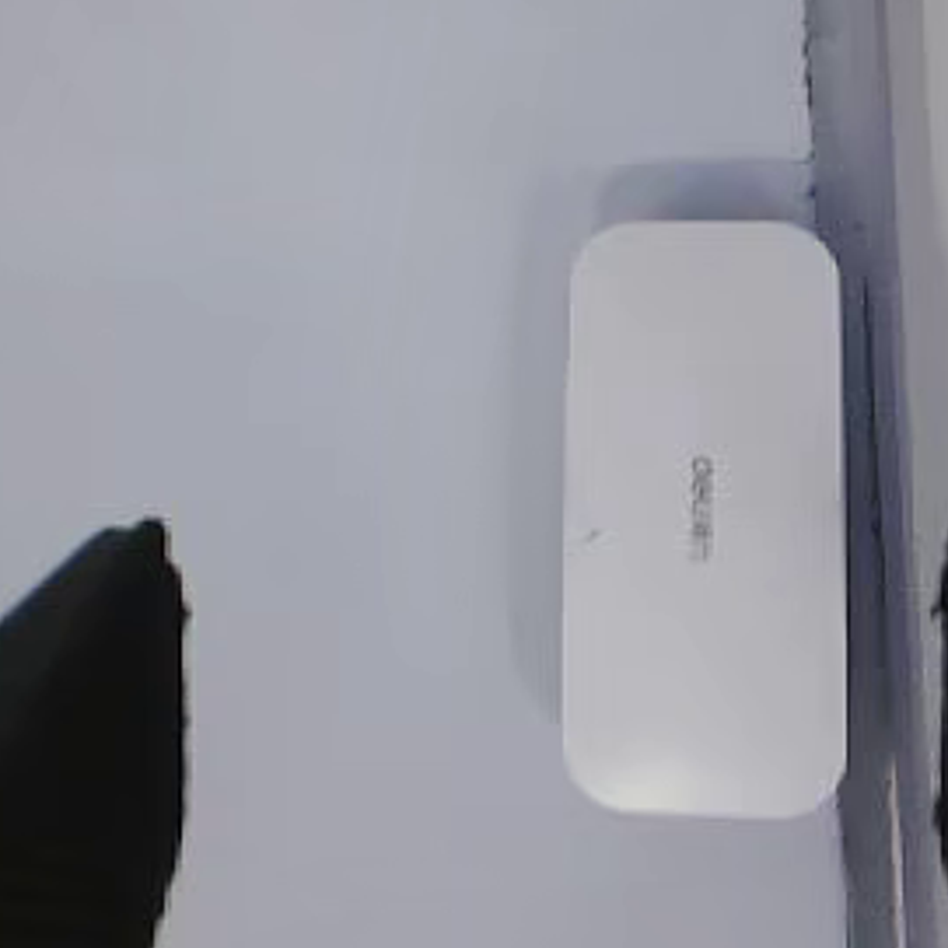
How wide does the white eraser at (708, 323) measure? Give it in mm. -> Just about 61 millimetres.
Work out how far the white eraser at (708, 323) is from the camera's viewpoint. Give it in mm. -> The depth is 387 millimetres.
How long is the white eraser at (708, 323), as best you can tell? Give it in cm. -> 13.0 centimetres.
